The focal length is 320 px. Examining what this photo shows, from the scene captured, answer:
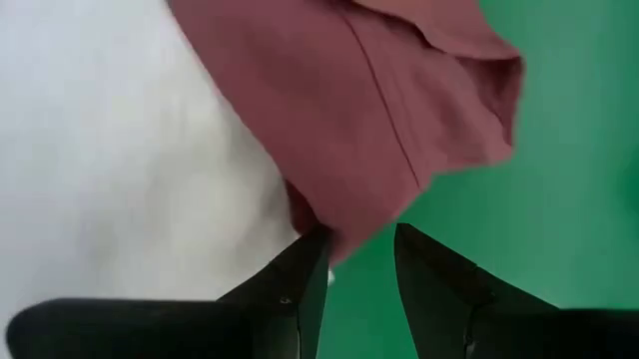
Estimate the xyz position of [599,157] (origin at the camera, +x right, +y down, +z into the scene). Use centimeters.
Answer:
(14.0, -1.3, 16.1)

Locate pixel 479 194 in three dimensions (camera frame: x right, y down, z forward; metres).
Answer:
(0.075, 0.006, 0.154)

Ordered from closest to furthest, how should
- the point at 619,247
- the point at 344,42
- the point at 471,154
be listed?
1. the point at 344,42
2. the point at 471,154
3. the point at 619,247

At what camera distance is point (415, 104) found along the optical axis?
0.373ft

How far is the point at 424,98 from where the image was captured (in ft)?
0.378

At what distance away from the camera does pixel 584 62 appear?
0.502ft

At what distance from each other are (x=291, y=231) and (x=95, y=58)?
0.072 metres

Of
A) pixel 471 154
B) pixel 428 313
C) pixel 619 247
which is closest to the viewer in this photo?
pixel 428 313

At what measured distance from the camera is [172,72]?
0.277 ft

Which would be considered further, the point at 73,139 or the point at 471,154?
the point at 471,154

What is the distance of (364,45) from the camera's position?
0.341ft

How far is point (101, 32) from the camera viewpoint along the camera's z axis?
81 millimetres

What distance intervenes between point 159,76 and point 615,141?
0.676 feet

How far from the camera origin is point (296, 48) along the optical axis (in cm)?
9.7

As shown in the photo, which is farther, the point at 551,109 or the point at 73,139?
the point at 551,109

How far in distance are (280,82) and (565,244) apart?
16.7cm

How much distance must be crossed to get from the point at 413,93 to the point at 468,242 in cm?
8.5

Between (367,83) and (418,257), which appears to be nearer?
(418,257)

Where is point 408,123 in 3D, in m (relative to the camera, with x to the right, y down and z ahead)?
(0.030, -0.021, 0.113)

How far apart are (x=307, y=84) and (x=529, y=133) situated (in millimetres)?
117

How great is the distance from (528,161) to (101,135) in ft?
0.568

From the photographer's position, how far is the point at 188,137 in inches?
3.46

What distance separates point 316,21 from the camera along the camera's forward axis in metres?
0.098
